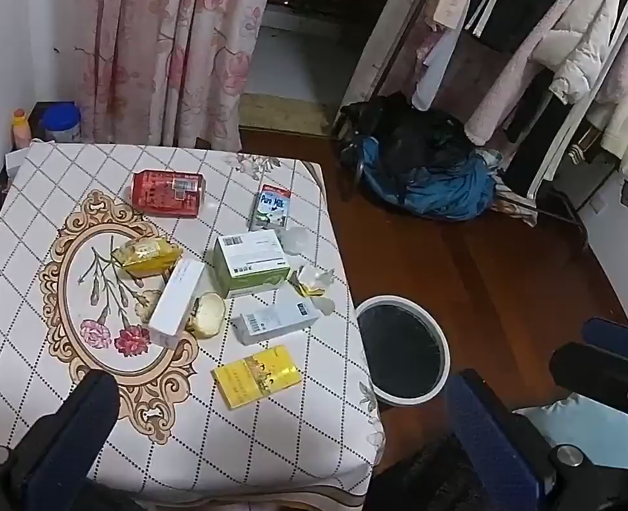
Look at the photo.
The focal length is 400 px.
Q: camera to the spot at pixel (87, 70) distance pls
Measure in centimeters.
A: 89.7cm
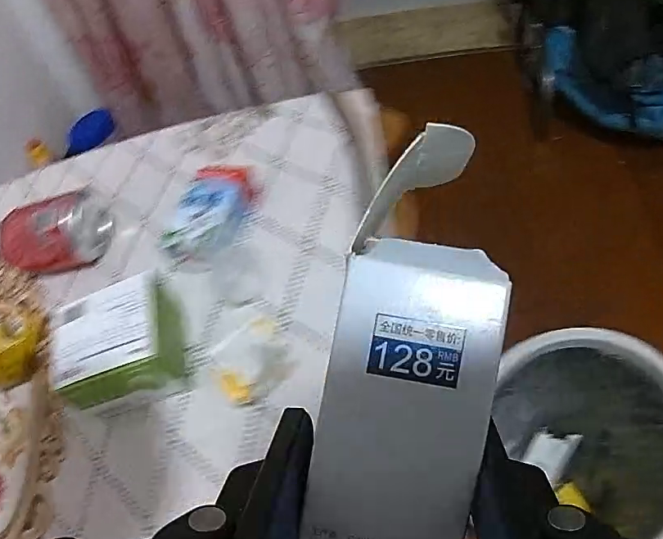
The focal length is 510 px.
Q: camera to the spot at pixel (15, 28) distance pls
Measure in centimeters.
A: 97.2cm
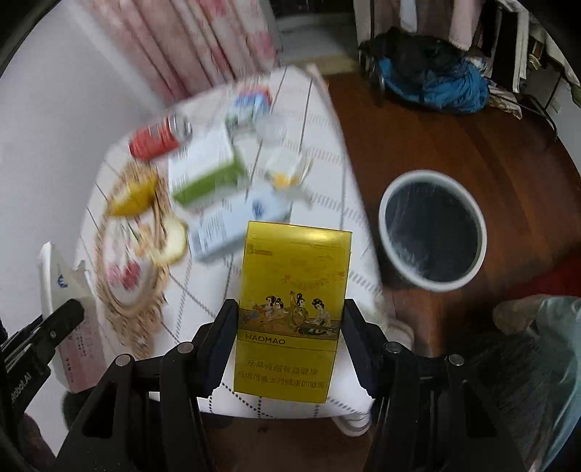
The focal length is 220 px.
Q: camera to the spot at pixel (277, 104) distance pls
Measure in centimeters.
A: 30.7cm
